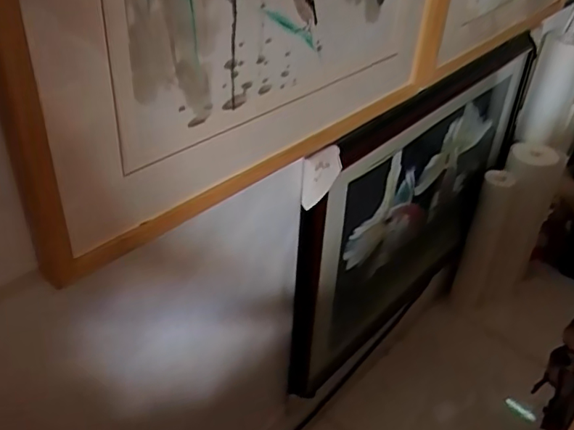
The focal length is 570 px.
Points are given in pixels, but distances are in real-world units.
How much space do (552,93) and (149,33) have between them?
135.8cm

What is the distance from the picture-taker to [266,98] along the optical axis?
0.73 m

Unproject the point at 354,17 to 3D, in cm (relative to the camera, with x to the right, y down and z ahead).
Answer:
(9.4, -27.5, 78.7)

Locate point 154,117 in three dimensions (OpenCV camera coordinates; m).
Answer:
(-0.140, -0.104, 0.598)

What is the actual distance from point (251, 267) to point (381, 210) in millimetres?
420

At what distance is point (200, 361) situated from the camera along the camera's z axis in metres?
0.90

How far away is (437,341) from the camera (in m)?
2.07

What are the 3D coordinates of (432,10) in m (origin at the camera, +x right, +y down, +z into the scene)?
(0.238, -0.335, 0.928)

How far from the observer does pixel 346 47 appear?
80.7 cm

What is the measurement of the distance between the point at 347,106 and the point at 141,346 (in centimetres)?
47.7

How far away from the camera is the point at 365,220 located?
1182 mm

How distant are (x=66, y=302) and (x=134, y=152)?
0.675ft

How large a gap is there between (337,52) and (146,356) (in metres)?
0.52

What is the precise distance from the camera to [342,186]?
1000 mm

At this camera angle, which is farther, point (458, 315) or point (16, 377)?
point (458, 315)

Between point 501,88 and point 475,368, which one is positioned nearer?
point 501,88

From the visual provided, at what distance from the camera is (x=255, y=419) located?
46.88 inches

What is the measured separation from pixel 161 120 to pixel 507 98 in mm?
1198

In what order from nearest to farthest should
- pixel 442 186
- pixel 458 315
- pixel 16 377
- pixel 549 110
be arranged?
1. pixel 16 377
2. pixel 442 186
3. pixel 549 110
4. pixel 458 315

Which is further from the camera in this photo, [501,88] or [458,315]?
[458,315]

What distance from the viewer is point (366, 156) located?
1034 mm

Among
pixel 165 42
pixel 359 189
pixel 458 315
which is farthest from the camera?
pixel 458 315

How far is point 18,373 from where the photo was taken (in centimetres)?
67.4
